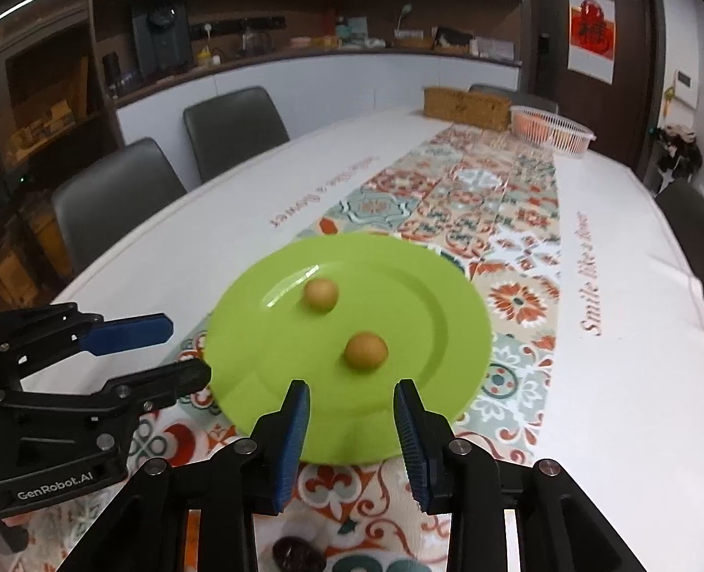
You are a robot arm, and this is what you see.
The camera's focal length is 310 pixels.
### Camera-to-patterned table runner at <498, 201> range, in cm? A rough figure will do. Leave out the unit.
40

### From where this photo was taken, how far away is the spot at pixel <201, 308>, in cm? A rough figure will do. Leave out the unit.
27

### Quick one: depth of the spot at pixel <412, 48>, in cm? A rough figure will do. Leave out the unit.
146

